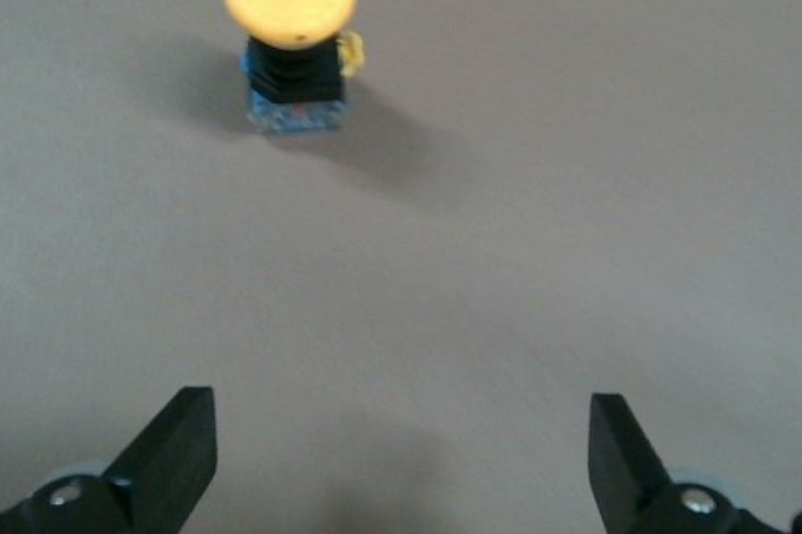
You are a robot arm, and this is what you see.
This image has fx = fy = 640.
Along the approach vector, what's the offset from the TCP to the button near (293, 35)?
25 millimetres

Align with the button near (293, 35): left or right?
Left

